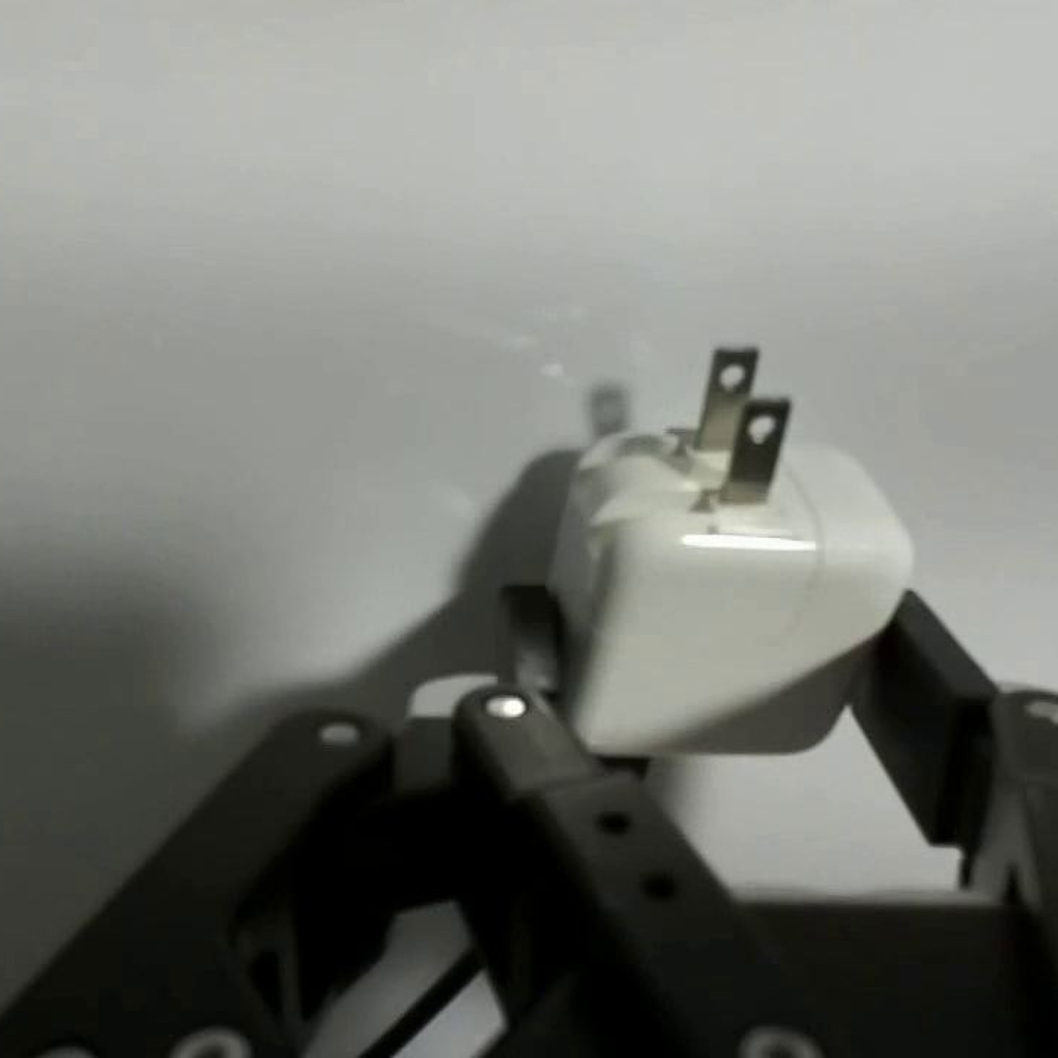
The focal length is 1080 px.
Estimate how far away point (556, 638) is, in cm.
15.3
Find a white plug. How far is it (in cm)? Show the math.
Location: (742, 619)
Edges: (582, 452), (830, 728)
Apparent size = √((830 - 582)² + (728 - 452)²) = 371 px
Real size ≈ 5.3 cm
Depth = focal length × real size / apparent size = 1080 × 5.3 / 371 = 15.4 cm
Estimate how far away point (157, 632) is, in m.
0.162
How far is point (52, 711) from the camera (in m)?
0.161
